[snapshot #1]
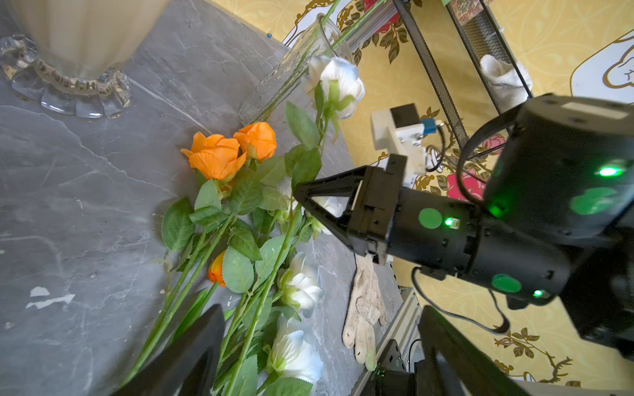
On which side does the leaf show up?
Left

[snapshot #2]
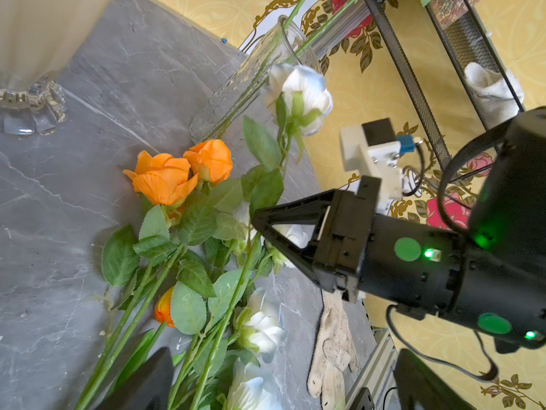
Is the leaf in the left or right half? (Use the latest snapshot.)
Left

